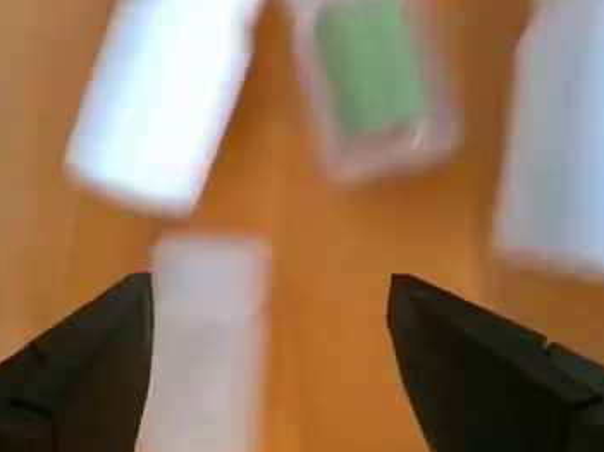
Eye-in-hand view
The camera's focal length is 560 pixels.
Query: Scanning the photo from right to left, which object comes up first: the white pill bottle at <167, 61> or the green label at <370, 61>?
Result: the green label
Query: From the camera's view, which side of the green label at <370, 61> should you push, right or left, to slide it toward the white pill bottle at <167, 61>?
Result: right
